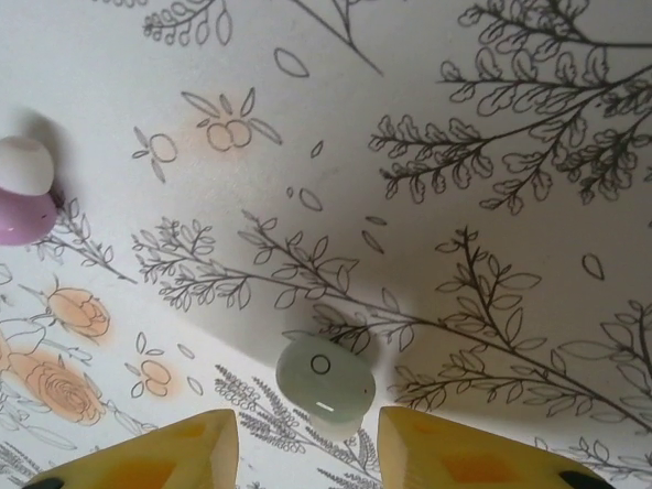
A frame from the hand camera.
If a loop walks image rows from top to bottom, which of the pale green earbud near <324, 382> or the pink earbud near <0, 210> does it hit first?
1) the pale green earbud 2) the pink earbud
2)
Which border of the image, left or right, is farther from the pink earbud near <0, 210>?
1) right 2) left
1)
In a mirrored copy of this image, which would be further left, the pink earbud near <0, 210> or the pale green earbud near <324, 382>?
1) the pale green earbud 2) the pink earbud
1)
